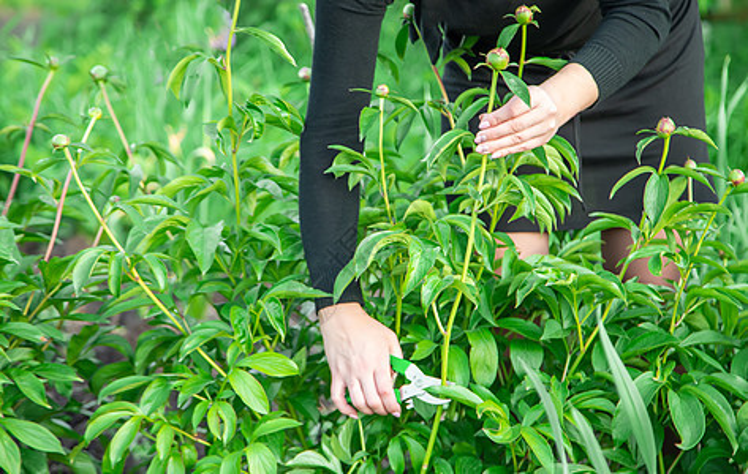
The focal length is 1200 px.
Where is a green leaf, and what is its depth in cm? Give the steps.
Position in the image: (717, 410)
Endpoints: (696, 386), (737, 447)
Size in pixels = sqrt((737 - 696)**2 + (447 - 386)**2) = 73 px
Physical size ~ 8.5 cm
Depth = focal length * physical size / size in pixels = 1200 * 8.5 / 73 = 139.7 cm
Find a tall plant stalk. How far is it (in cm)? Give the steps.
Position in the image: (130, 266)
Endpoints: (57, 146), (225, 376)
Size in pixels = sqrt((225 - 57)**2 + (376 - 146)**2) = 285 px
Physical size ~ 35.4 cm
Depth = focal length * physical size / size in pixels = 1200 * 35.4 / 285 = 149.1 cm
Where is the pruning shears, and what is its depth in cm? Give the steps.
Position in the image: (415, 384)
Endpoints: (389, 359), (446, 405)
Size in pixels = sqrt((446 - 389)**2 + (405 - 359)**2) = 73 px
Physical size ~ 8.6 cm
Depth = focal length * physical size / size in pixels = 1200 * 8.6 / 73 = 141.4 cm
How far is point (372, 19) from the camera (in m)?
1.46
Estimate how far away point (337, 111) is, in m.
1.48
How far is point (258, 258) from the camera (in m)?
1.64
